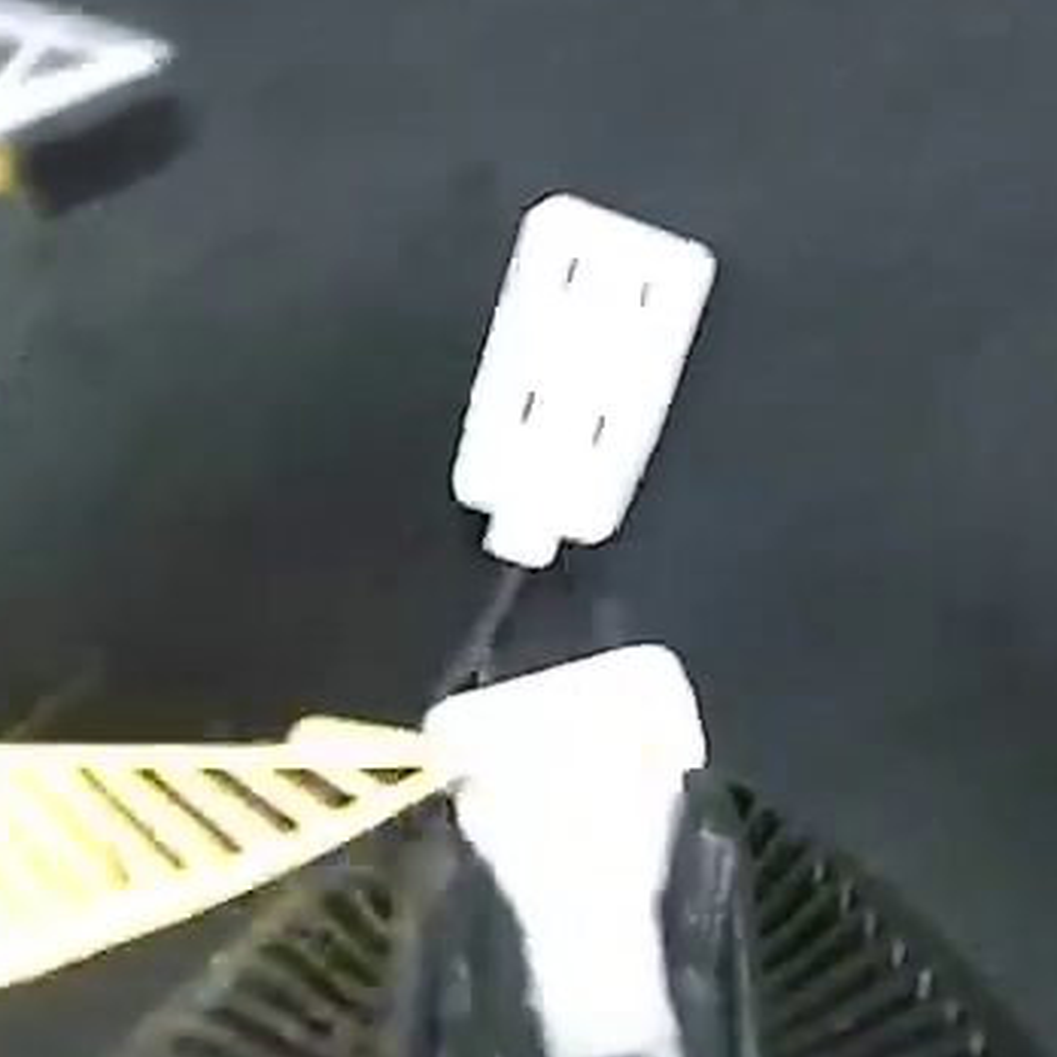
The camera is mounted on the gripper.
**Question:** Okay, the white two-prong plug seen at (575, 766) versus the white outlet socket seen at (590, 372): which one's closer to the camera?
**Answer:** white two-prong plug

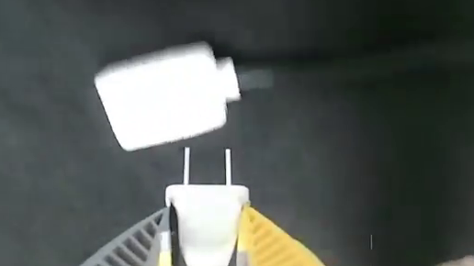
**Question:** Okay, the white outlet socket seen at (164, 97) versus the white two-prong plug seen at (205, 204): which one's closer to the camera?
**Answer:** white two-prong plug

